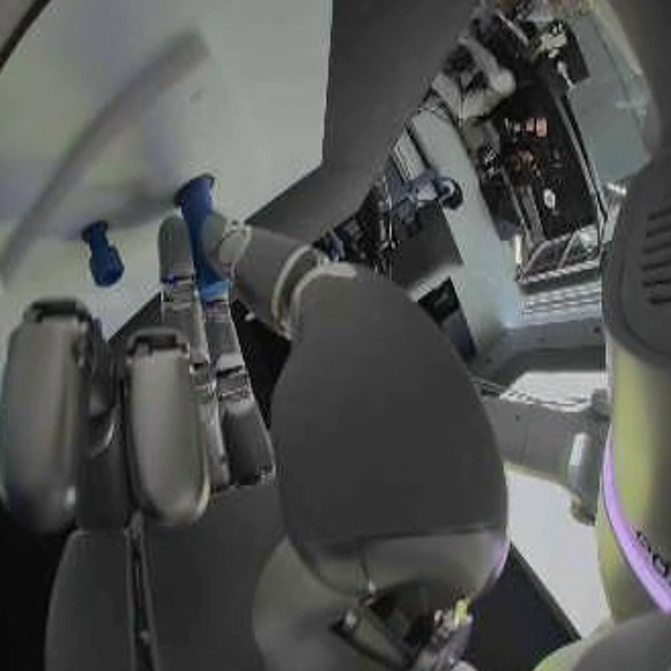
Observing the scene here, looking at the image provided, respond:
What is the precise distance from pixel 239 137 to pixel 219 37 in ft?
0.174

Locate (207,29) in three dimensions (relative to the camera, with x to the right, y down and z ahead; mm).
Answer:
(-34, -73, 54)

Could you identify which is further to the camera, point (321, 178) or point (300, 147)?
point (321, 178)

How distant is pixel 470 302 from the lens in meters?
3.136

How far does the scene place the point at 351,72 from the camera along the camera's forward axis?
128 mm

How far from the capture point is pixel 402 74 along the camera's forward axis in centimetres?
16.2

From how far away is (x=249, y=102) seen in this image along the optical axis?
0.316 ft

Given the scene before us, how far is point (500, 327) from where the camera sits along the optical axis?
3.206 meters

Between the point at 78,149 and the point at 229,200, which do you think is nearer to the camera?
the point at 78,149

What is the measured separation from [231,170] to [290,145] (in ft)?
0.146

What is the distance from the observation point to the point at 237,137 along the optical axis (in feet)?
0.361

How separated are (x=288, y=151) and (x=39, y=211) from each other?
0.143 m

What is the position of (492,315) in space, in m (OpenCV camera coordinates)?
(1.963, -0.182, 3.169)

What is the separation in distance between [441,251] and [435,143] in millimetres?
1883

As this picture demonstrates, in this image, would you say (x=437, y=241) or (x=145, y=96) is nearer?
(x=145, y=96)

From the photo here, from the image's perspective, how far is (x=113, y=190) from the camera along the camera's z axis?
74 mm

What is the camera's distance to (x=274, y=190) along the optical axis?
20.1 centimetres

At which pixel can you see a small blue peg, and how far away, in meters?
(198, 215), 0.107 meters
